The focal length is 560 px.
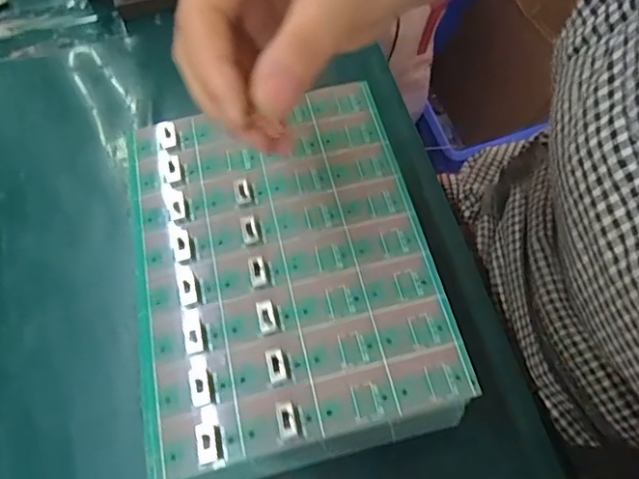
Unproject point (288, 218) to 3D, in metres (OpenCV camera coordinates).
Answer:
(-0.014, -0.010, 0.258)

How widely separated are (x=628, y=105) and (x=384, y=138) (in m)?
0.11

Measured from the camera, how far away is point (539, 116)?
104.2cm

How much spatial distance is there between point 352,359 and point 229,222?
3.32 inches

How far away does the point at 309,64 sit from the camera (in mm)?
184

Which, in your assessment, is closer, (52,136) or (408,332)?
(408,332)

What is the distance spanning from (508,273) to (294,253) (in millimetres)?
213

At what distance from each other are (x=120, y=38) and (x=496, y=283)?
1.102 ft

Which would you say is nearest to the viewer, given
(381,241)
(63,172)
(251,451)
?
(251,451)

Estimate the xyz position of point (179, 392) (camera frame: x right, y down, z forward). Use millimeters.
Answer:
(-55, 60, 226)

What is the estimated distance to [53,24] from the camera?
1.410 ft

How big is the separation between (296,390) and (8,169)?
0.26m

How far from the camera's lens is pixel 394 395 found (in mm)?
218

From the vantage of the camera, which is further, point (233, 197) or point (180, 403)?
point (233, 197)

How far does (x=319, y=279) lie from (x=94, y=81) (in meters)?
0.26

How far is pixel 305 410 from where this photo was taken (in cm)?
21.8

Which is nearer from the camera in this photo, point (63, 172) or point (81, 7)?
point (63, 172)

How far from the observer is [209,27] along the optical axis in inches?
6.98

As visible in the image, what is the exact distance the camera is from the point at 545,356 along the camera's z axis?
0.35 meters

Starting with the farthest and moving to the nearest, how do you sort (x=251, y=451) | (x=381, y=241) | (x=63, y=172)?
(x=63, y=172) → (x=381, y=241) → (x=251, y=451)

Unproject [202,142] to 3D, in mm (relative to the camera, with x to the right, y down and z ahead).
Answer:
(-59, -49, 284)

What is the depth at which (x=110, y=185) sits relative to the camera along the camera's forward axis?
36.2 cm

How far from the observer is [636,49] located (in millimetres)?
194
